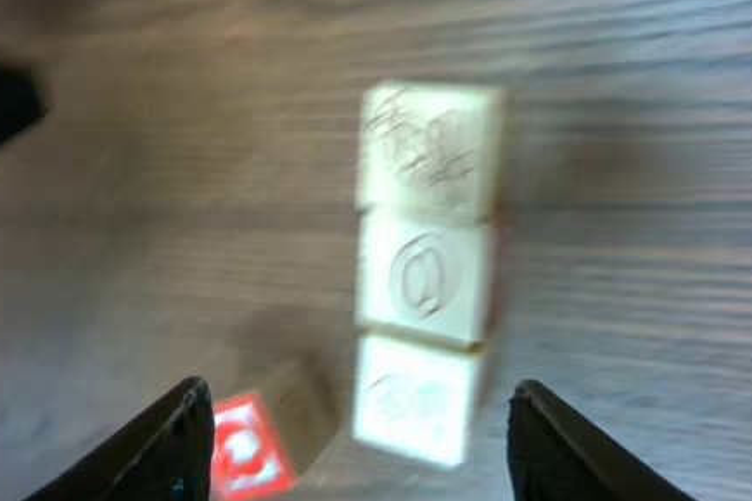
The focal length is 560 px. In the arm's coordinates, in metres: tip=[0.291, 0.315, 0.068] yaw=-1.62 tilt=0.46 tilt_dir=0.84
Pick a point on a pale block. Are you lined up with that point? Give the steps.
Pale block: pixel (426, 261)
Going straight down, the gripper lands at: (425, 324)
Error right in the image ≈ 0.000 m
Error up in the image ≈ 0.015 m
Image right, in the arm's axes = (cos(yaw), sin(yaw)) = (cos(-1.62), sin(-1.62)) = (-0.049, -0.999)
Image up, in the arm's axes = (-sin(yaw), cos(yaw)) = (0.999, -0.049)
Move = error right · image right + error up · image up = 0.000 · (-0.049, -0.999) + 0.015 · (0.999, -0.049) = (0.015, -0.001) m
Goal = tip + move = (0.291, 0.315) + (0.015, -0.001) = (0.306, 0.314) m
Distance to move = √(0.015² + (-0.001)²) = 0.015 m
Lined up (within 0.02 m)? 0.015 < 0.02, so yes
